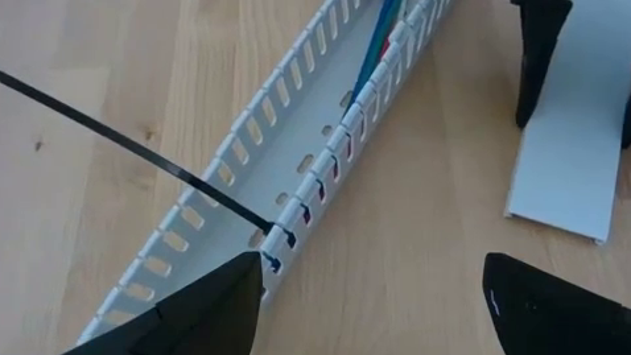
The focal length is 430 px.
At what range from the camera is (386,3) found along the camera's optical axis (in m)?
0.289

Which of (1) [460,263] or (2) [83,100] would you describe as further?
(2) [83,100]

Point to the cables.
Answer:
[379,28]

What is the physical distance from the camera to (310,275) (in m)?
0.227

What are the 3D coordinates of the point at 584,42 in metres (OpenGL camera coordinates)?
(0.172, 0.086, -0.266)

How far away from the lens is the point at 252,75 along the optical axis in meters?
0.286

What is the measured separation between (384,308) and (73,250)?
0.179 meters

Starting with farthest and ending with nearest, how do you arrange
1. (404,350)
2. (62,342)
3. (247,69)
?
(247,69) → (62,342) → (404,350)

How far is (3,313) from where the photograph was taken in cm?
23.9

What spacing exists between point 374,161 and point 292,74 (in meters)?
0.072

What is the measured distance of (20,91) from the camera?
30.0 cm

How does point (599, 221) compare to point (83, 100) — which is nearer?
point (599, 221)

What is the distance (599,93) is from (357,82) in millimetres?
148

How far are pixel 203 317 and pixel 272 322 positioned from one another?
0.157 meters

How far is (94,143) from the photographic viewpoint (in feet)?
0.915

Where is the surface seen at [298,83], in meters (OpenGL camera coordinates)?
(-0.010, 0.057, -0.266)

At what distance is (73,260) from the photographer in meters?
0.247

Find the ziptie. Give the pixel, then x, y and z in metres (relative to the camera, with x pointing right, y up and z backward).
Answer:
(87, 127), at (-0.145, 0.032, -0.283)

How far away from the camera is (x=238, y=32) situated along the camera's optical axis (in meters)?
0.302
